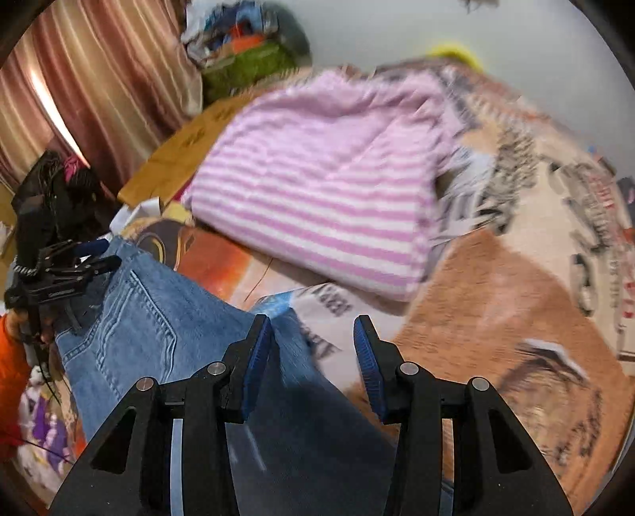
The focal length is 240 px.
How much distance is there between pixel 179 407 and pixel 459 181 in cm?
31.6

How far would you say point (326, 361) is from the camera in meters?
0.16

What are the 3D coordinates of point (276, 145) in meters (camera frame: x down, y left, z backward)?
(-0.122, 0.035, -0.229)

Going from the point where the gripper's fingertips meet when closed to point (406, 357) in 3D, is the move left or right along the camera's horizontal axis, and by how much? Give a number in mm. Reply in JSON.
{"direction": "right", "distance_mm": 67}

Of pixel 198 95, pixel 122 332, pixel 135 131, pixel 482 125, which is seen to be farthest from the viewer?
pixel 198 95

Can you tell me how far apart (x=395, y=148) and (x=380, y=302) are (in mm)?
124

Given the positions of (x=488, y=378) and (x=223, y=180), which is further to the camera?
(x=223, y=180)

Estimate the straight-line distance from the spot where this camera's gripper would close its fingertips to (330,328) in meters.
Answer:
0.05

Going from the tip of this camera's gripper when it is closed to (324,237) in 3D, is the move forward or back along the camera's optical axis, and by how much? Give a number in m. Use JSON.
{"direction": "forward", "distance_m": 0.051}

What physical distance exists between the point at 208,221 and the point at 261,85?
2.880ft

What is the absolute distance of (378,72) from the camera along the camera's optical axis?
46.7cm

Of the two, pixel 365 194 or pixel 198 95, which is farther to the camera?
pixel 198 95

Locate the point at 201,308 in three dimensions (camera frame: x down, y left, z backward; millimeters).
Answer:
(35, 86, -175)

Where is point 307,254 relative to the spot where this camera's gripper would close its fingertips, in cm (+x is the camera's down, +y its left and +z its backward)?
(-4.4, 0.4, -5.7)

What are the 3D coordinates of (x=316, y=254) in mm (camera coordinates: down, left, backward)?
(-7, -4, -182)

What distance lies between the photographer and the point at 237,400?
64mm

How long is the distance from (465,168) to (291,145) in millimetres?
233

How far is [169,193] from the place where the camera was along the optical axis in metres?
0.47

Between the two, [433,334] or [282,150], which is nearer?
[433,334]

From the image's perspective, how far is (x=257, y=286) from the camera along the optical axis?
0.23 m

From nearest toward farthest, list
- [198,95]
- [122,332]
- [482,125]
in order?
[122,332]
[482,125]
[198,95]

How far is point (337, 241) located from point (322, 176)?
0.06 meters

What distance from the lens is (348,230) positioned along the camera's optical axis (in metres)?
0.17

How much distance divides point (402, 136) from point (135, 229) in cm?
36.5

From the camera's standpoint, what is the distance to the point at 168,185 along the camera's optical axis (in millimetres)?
492

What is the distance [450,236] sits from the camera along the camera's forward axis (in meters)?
0.18

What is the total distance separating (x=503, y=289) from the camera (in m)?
0.15
